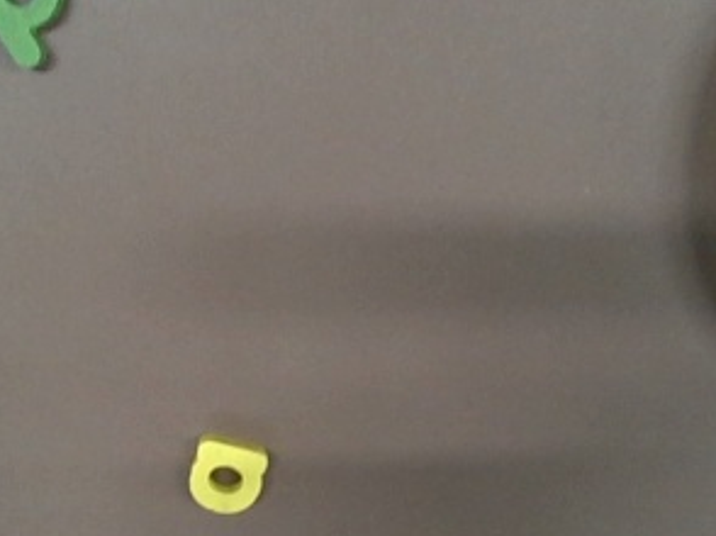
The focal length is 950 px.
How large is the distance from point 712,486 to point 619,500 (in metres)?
0.034

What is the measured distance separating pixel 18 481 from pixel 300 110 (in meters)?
0.158

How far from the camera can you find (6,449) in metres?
0.312

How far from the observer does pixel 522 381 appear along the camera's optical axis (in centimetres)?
32.5

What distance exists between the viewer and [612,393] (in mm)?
329

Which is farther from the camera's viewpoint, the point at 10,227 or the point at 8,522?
the point at 8,522

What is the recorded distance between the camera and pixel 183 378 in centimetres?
31.3

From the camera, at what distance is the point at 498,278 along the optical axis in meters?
0.316

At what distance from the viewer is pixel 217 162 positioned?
29.9 cm

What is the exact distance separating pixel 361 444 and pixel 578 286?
0.090 meters

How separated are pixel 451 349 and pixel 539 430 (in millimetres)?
44

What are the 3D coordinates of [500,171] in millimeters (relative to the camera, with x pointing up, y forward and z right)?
(30, 309, 45)

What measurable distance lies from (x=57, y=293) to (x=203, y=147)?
68mm

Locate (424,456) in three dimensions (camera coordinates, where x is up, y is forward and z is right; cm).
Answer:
(-6.6, 32.7, 2.3)

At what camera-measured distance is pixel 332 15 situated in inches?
11.57

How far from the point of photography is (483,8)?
29.8 cm

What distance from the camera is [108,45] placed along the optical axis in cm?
28.9

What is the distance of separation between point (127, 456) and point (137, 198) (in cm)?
8.9

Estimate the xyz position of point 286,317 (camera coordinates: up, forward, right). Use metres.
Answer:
(-0.017, 0.312, -0.024)
